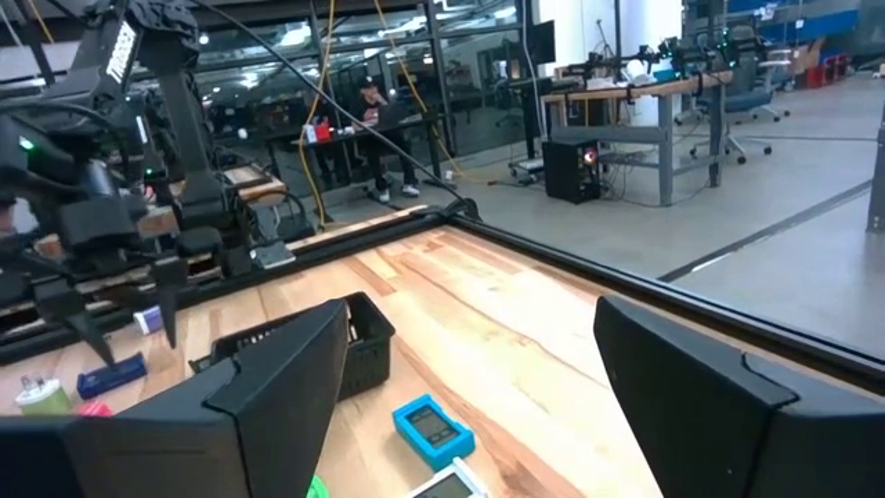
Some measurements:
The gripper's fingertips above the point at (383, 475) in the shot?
yes
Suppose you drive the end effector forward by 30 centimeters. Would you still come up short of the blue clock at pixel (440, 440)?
no
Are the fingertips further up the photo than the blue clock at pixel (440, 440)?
yes
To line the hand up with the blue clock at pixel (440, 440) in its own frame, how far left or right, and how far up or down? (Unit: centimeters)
left by 1.1, down by 18.7
